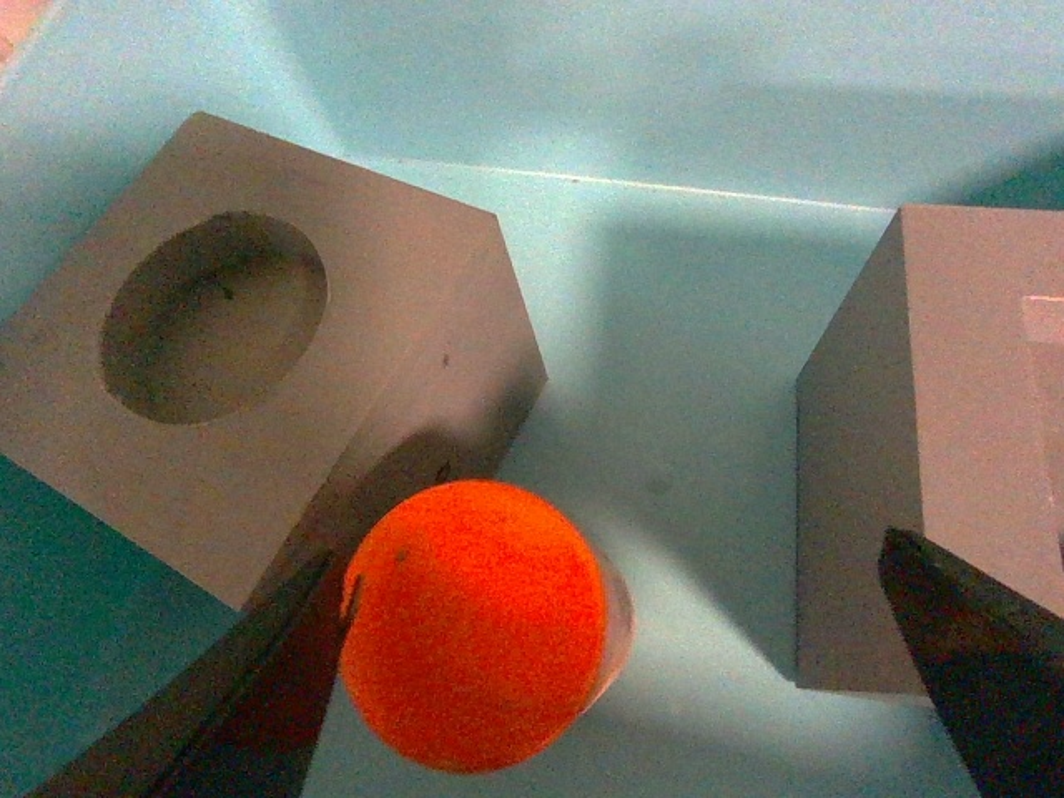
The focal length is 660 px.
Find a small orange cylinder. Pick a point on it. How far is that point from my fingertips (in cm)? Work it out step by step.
Where the fingertips would meet: at (584, 555), depth ≈ 10.0 cm
Small orange cylinder: at (479, 619), depth ≈ 11.1 cm
Ahead = object depth - fingertip depth = 11.1 - 10.0 = 1.1 cm
Right of the fingertips ≈ -1.7 cm
Down from the fingertips ≈ 1.3 cm
Total distance = sqrt(ahead^2 + right^2 + down^2) = sqrt(1.1^2 + (-1.7)^2 + 1.3^2) = 2.4 cm
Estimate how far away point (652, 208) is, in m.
0.24
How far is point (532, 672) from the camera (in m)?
0.11
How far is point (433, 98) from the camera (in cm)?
23.0
